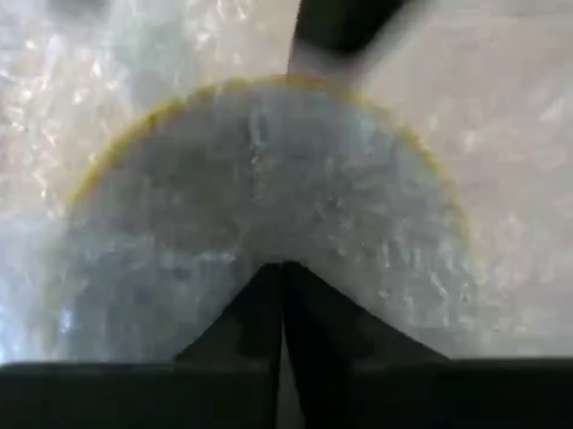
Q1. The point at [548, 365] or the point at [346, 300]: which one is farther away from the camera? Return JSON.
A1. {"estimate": "point at [346, 300]"}

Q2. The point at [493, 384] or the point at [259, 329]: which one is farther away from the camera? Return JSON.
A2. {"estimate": "point at [259, 329]"}

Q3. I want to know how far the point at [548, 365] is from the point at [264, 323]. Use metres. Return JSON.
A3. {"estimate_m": 0.042}

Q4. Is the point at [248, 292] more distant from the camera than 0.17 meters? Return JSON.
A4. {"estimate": false}

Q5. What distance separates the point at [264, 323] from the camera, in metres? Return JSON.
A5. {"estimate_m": 0.068}

